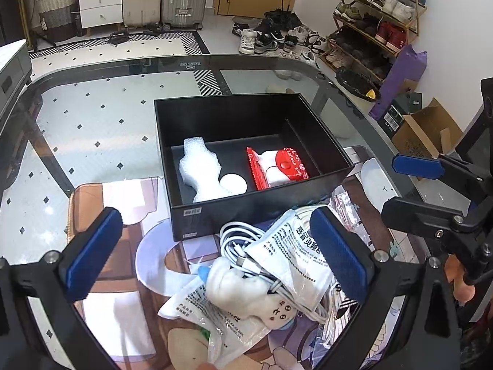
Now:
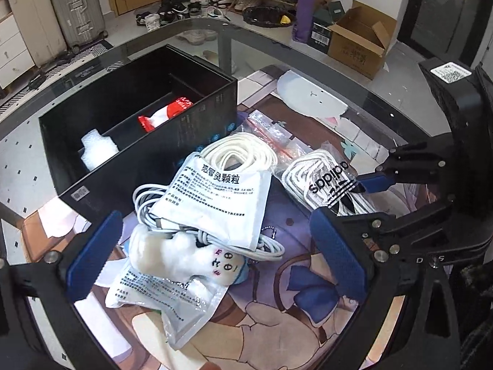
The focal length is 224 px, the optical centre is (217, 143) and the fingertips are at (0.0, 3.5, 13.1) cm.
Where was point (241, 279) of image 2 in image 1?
[284, 328]
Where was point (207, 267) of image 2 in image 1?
[268, 313]
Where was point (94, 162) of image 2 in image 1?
[193, 172]
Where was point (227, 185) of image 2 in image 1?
[310, 251]
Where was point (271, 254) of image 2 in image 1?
[319, 317]
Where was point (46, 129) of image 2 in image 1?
[158, 118]
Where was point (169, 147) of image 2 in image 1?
[282, 200]
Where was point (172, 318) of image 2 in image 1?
[220, 343]
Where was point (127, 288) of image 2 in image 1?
[193, 307]
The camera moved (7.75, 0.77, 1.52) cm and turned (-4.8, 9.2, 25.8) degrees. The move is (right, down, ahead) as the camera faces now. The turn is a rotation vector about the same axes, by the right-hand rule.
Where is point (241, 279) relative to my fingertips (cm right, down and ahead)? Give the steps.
In image 1: (284, 328)
Lens distortion: too large to triangulate
Estimated depth: about 14.5 cm
Right of the camera: about 1.8 cm
Down from the camera: about 10.3 cm
From the fingertips = (right, down, depth) - fingertips = (1.8, 10.3, 14.5) - (0.0, 3.5, 13.1) = (1.8, 6.8, 1.4) cm
Between the fingers? no
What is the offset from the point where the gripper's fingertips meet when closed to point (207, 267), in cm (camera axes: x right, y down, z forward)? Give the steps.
In image 1: (268, 313)
Lens distortion: too large to triangulate
Estimated depth: about 14.1 cm
Right of the camera: about -0.7 cm
Down from the camera: about 8.8 cm
From the fingertips = (right, down, depth) - fingertips = (-0.7, 8.8, 14.1) - (0.0, 3.5, 13.1) = (-0.7, 5.3, 1.0) cm
Between the fingers? no
